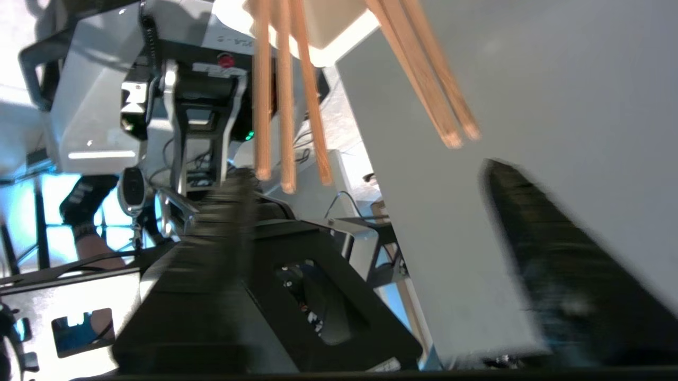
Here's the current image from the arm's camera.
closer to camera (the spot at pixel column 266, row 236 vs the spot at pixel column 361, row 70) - The spot at pixel column 361, row 70.
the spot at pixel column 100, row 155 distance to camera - 74.2 cm.
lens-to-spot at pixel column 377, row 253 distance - 58.5 cm.
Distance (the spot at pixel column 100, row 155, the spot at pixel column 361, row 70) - 71.2 cm.
